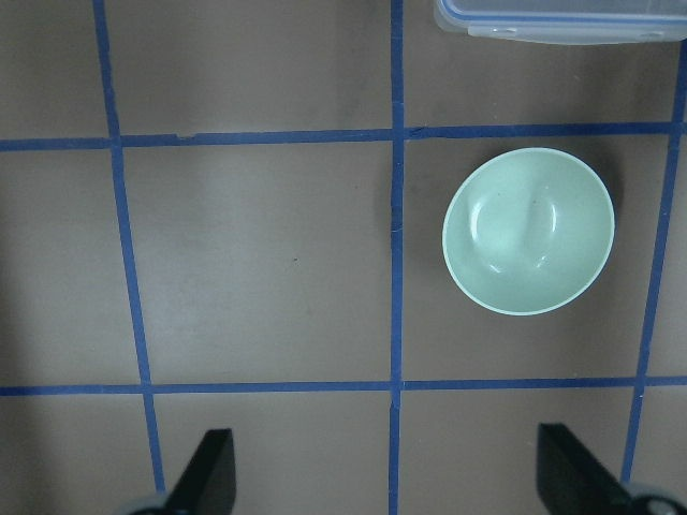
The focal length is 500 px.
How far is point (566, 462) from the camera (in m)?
0.126
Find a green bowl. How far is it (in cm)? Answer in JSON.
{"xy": [530, 225], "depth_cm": 44.4}
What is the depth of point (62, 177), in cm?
44.2
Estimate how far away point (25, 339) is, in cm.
48.3
